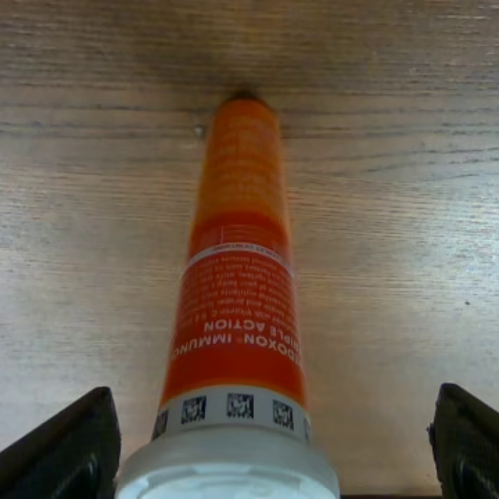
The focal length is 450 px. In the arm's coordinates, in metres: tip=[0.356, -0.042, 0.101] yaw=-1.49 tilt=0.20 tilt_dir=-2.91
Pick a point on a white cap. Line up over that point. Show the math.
White cap: pixel (230, 462)
Spot straight below the gripper: (271, 165)
Offset right in the picture ≈ -0.006 m
Offset up in the picture ≈ 0.025 m, after correcting for the viewing angle (in raw pixels, the point is below the landing spot)
Picture right, in the arm's axes = (cos(yaw), sin(yaw)) = (cos(-1.49), sin(-1.49)) = (0.081, -0.997)
Picture up, in the arm's axes = (-sin(yaw), cos(yaw)) = (0.997, 0.081)
Move = offset right · picture right + offset up · picture up = -0.006 · (0.081, -0.997) + 0.025 · (0.997, 0.081) = (0.024, 0.008) m
Goal = tip + move = (0.356, -0.042) + (0.024, 0.008) = (0.380, -0.034) m
Length of the move = √(0.024² + 0.008²) = 0.025 m
Lined up before the move (within 0.02 m)? 0.025 ≥ 0.02, so no
